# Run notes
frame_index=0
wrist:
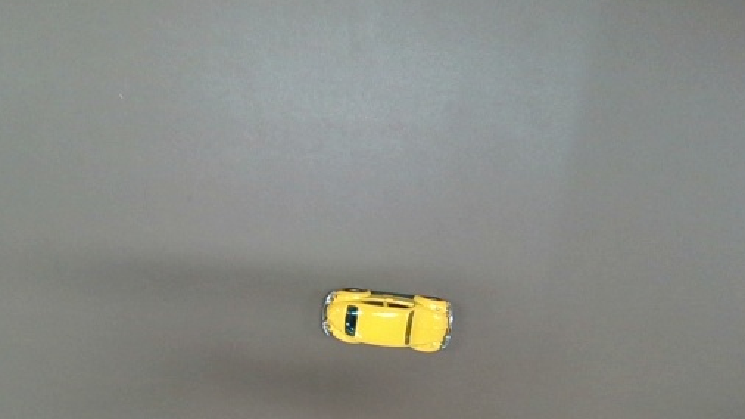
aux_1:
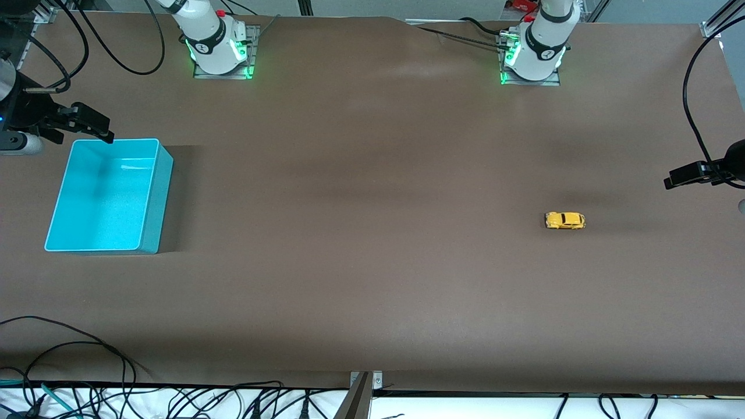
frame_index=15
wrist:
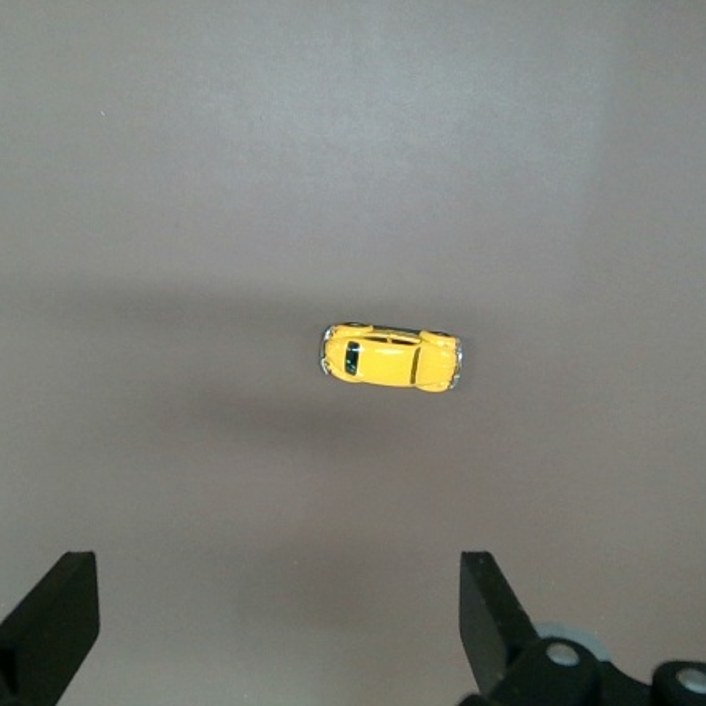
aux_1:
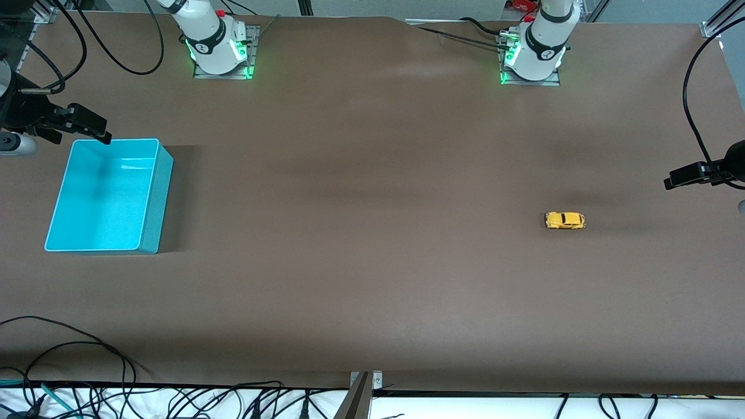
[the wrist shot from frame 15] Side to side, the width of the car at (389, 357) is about 5 centimetres.
